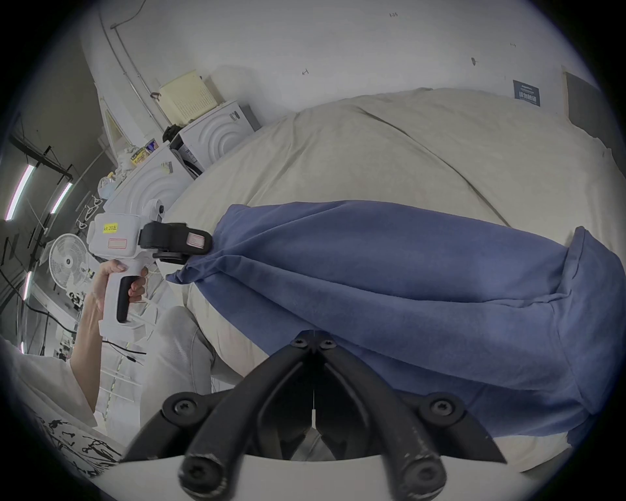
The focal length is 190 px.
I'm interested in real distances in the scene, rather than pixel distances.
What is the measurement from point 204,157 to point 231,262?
120.8 centimetres

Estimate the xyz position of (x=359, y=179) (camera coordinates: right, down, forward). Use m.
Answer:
(0.065, -0.098, 0.242)

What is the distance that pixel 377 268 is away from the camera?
0.146 m

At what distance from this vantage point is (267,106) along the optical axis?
1150mm

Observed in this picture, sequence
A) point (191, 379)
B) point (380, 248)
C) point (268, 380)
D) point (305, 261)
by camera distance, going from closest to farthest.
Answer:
point (268, 380)
point (380, 248)
point (305, 261)
point (191, 379)

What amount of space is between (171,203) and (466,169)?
4.329 feet

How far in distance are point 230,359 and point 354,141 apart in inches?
16.70

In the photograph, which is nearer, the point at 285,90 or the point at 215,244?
the point at 215,244

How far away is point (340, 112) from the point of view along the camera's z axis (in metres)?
0.538

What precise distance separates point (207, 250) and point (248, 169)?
0.328m

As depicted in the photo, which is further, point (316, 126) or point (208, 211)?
point (316, 126)

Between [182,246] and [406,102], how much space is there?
2.272 feet

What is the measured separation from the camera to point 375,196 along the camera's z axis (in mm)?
211

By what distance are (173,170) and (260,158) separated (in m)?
0.825

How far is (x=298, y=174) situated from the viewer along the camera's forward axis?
0.323m

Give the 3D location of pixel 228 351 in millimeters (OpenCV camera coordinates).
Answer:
(-108, 129, 199)

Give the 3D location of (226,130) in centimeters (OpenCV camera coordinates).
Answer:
(-63.4, -87.7, 107.8)

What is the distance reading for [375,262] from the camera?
0.149 metres

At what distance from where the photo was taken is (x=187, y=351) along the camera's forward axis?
0.242m

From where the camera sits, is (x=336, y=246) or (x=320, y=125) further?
(x=320, y=125)

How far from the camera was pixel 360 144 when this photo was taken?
1.007 ft

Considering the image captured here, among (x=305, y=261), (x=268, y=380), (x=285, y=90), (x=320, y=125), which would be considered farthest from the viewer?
(x=285, y=90)

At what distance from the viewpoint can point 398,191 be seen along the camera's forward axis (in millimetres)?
201
